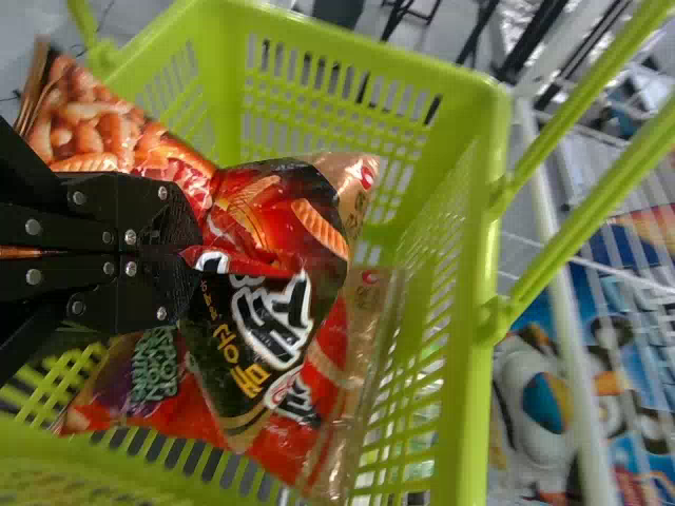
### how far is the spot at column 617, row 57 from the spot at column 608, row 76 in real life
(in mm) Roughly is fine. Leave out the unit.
7

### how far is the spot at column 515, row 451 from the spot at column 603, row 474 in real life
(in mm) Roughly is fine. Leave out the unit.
232

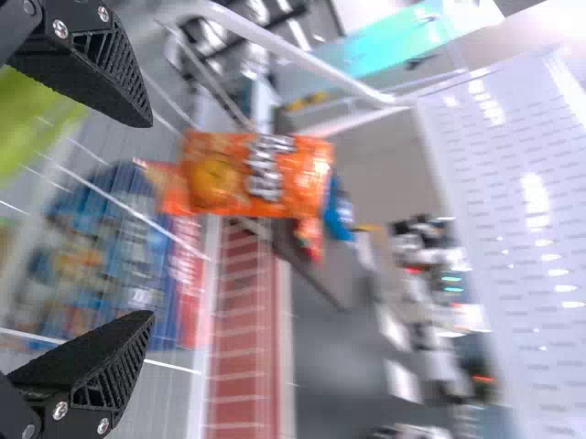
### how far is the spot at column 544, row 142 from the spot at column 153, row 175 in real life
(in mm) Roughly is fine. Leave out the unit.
501

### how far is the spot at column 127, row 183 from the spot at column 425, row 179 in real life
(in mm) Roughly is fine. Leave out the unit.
1876

